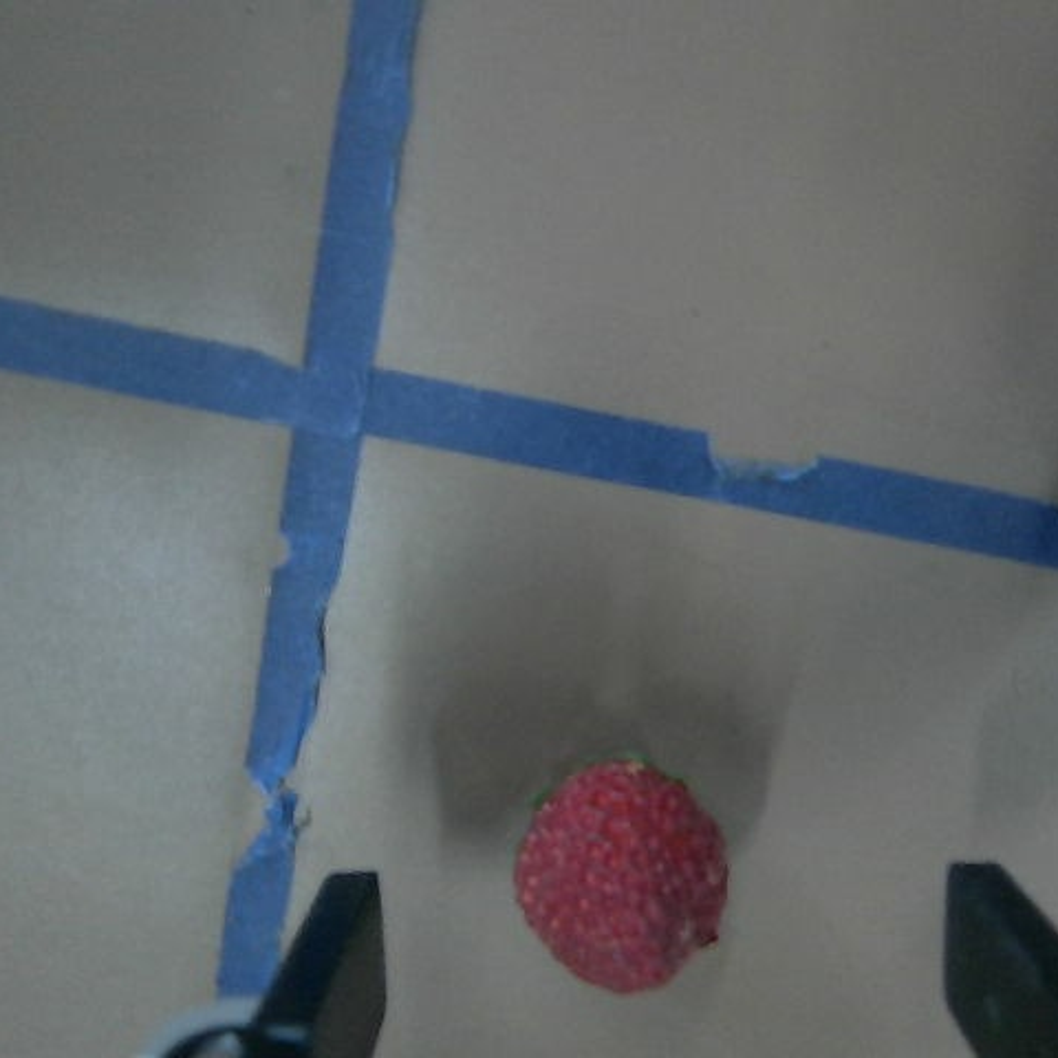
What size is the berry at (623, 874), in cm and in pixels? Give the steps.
Physical size ≈ 2.8 cm
Opposite edges: (554, 793), (689, 953)
Apparent size = √((689 - 554)² + (953 - 793)²) = 209 px
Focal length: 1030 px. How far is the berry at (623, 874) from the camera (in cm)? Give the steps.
Distance from the camera = focal length · physical size / apparent size = 1030 · 2.8 / 209 = 13.8 cm
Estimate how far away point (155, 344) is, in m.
0.14
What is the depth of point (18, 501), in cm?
14.6
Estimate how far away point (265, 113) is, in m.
0.13
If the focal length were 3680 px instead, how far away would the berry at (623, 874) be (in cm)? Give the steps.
Distance from the camera = focal length · physical size / apparent size = 3680 · 2.8 / 209 = 49.3 cm
